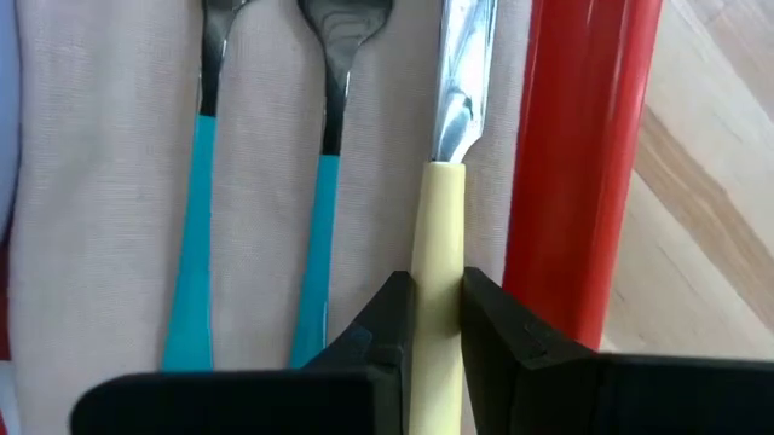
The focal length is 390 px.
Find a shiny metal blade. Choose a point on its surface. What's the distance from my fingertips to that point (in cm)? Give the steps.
Where the fingertips would meet: pixel (433, 285), depth ~ 10.9 cm
Shiny metal blade: pixel (472, 23), depth ~ 9.1 cm
Forward = object depth - fingertip depth = 9.1 - 10.9 = -1.8 cm
Right of the fingertips ~ 0.7 cm
Down from the fingertips ~ -6.4 cm
Total distance = sqrt(forward**2 + right**2 + down**2) = sqrt((-1.8)**2 + 0.7**2 + (-6.4)**2) = 6.7 cm
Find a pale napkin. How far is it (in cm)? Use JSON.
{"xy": [109, 48], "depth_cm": 9.0}
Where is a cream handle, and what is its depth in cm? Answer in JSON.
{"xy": [439, 235], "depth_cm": 9.4}
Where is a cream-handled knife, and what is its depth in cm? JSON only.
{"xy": [455, 83], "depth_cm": 9.2}
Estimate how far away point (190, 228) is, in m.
0.101
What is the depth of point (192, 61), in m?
0.096
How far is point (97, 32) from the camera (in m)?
0.089
